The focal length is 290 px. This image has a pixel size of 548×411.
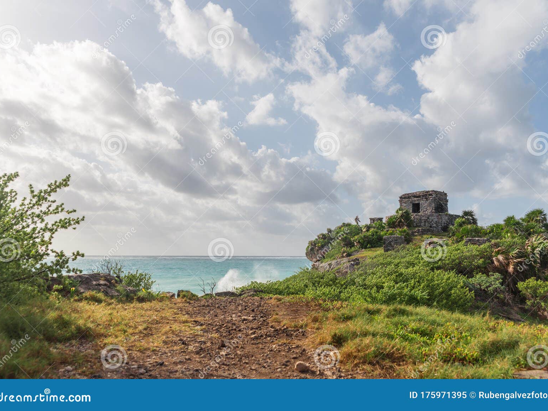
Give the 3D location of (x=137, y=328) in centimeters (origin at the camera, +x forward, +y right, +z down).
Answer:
(840, -393, 356)

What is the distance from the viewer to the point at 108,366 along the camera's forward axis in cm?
547

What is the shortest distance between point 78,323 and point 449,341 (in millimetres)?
9093

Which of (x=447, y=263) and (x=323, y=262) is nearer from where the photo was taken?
(x=447, y=263)

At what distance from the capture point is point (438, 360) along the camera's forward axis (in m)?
5.64

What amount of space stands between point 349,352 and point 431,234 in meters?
33.0

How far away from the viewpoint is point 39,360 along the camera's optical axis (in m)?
5.08

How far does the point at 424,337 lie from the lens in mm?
6891

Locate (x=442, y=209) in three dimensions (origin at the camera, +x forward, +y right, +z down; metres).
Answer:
(39.22, 22.63, 0.63)

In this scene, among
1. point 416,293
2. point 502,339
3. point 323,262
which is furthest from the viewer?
point 323,262

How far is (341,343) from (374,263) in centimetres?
1246

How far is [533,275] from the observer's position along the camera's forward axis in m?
16.0

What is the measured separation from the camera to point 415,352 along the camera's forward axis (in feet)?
19.8

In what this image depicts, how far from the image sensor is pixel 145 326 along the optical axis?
877cm

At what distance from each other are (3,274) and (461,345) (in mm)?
10006

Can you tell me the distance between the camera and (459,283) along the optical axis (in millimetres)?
13097

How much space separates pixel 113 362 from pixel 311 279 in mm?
12992

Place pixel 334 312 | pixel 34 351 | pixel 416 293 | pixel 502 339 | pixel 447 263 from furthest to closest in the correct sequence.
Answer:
pixel 447 263, pixel 416 293, pixel 334 312, pixel 502 339, pixel 34 351

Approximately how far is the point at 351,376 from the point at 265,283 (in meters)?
14.6

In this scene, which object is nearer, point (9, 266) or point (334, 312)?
point (9, 266)

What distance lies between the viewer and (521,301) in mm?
15166

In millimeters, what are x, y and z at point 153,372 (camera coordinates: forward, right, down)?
(5435, -2242, 3122)

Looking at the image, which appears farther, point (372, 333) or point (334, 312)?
point (334, 312)
